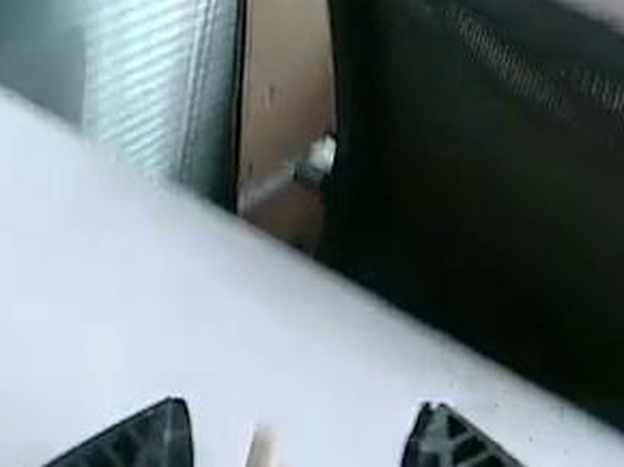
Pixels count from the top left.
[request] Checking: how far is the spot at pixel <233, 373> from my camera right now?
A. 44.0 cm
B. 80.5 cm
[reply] A. 44.0 cm
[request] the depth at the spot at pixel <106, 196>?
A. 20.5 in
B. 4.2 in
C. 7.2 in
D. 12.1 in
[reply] A. 20.5 in
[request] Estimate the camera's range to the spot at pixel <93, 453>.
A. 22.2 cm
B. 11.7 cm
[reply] B. 11.7 cm
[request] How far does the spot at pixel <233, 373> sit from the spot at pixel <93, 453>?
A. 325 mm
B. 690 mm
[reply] A. 325 mm
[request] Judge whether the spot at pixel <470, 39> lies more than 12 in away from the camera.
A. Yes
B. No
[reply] A. Yes
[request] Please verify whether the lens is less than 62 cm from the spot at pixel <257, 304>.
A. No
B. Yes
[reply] B. Yes
